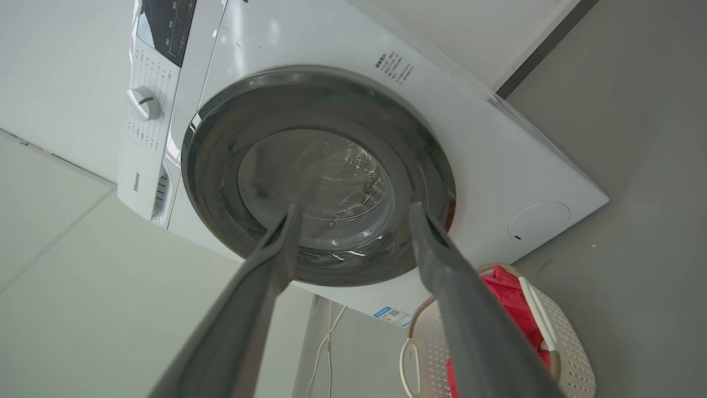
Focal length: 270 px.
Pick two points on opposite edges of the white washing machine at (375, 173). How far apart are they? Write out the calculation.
Actual size ≈ 81.3 cm
Endpoints: (130, 54), (531, 249)
Apparent size = √((531 − 130)² + (249 − 54)²) = 446 px
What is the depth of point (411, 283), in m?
0.67
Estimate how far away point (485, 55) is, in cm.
87.9
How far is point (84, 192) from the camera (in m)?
1.00
